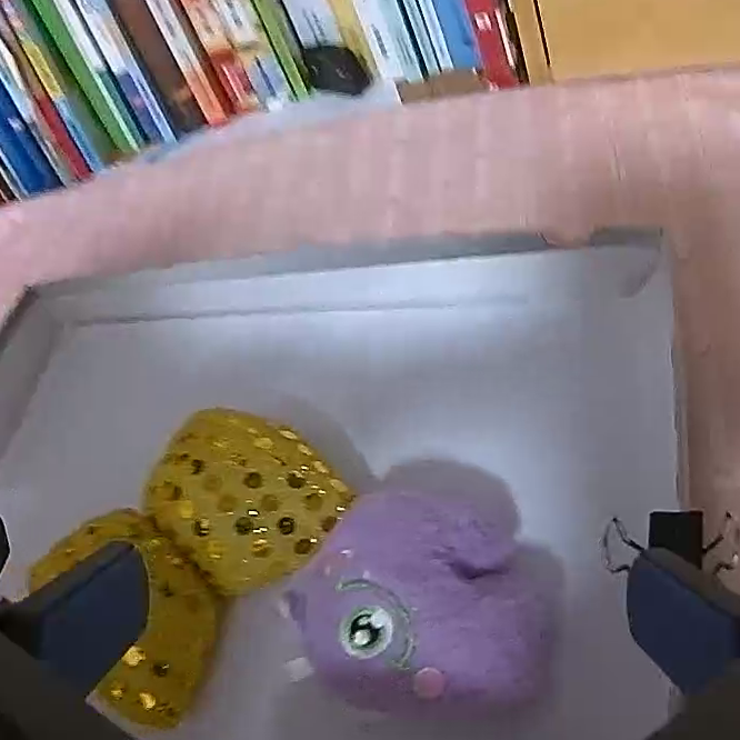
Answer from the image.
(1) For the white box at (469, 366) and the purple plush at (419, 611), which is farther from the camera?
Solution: the white box
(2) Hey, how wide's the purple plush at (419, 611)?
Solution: roughly 7.5 centimeters
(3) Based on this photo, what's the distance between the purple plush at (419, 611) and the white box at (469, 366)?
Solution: roughly 11.6 centimeters
